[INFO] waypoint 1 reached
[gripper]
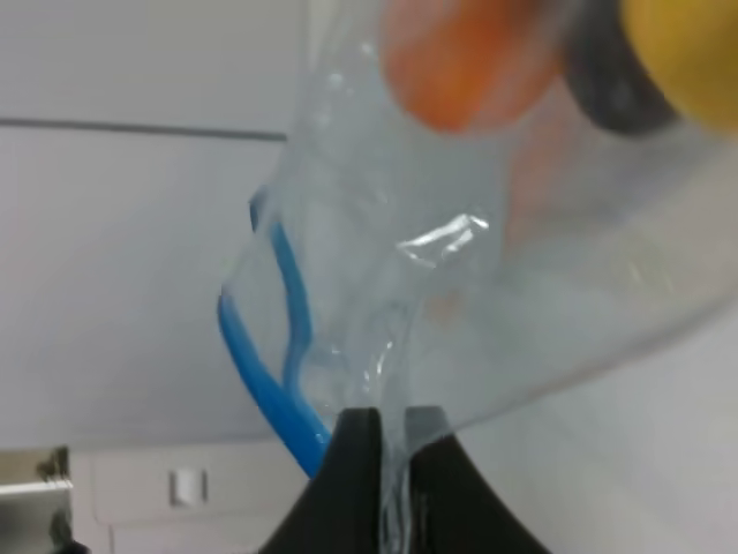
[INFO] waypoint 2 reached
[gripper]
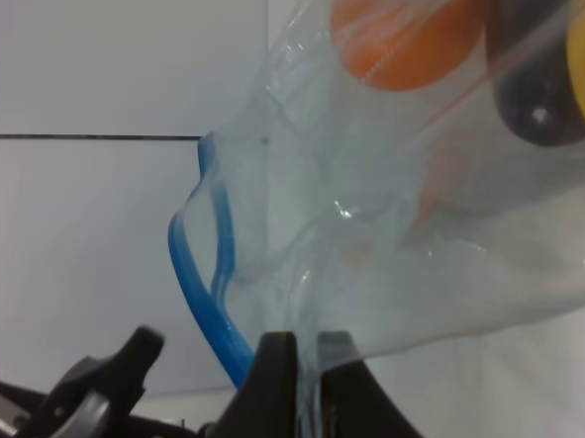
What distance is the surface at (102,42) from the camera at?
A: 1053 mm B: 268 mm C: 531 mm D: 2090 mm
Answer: C
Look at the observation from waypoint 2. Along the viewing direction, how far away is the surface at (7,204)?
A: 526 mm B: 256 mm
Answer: A
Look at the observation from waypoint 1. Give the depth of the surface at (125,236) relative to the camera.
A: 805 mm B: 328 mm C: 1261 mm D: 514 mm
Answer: D
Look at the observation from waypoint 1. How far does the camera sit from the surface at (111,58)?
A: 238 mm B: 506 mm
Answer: B
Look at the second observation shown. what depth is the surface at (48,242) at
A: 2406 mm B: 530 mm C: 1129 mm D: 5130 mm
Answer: B
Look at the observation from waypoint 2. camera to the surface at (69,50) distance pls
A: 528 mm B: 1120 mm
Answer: A
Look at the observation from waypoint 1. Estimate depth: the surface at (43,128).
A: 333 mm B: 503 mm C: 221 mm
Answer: B
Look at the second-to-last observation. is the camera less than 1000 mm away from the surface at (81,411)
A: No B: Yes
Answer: B
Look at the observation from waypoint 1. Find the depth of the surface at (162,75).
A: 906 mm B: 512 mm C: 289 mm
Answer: B
